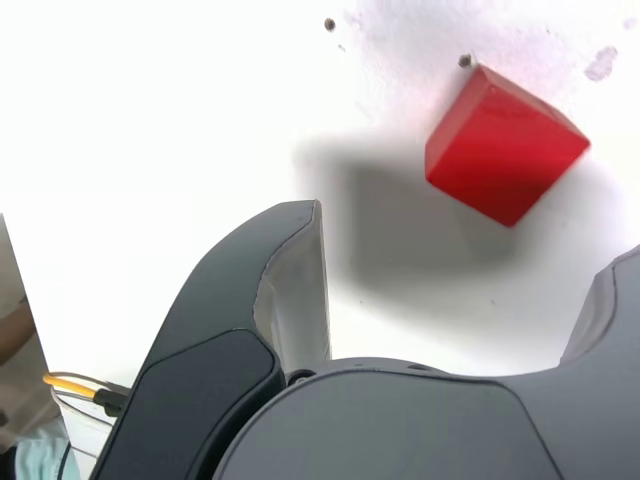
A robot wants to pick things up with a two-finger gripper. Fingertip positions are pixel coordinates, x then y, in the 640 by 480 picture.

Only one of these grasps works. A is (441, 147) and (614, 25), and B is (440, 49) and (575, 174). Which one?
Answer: B

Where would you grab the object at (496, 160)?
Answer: [[407, 89], [572, 183]]

